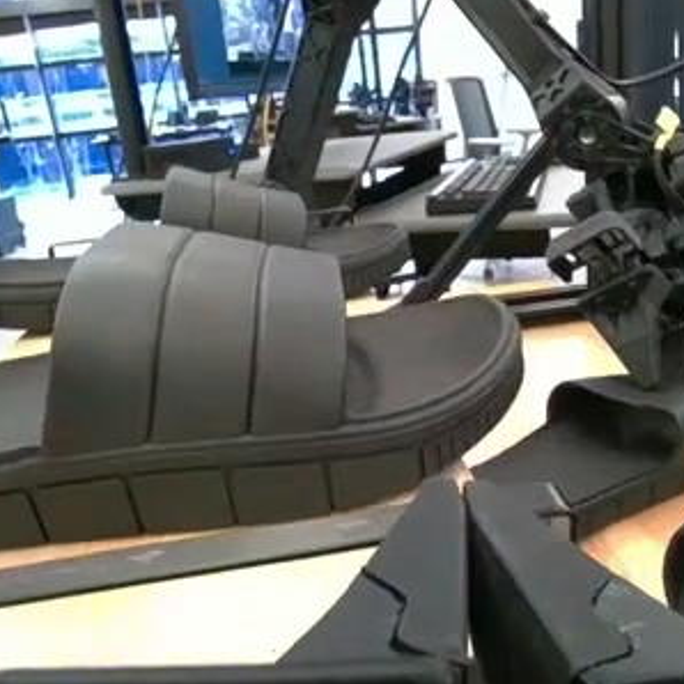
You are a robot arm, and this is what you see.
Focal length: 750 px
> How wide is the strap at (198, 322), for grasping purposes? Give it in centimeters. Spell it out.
eight centimetres
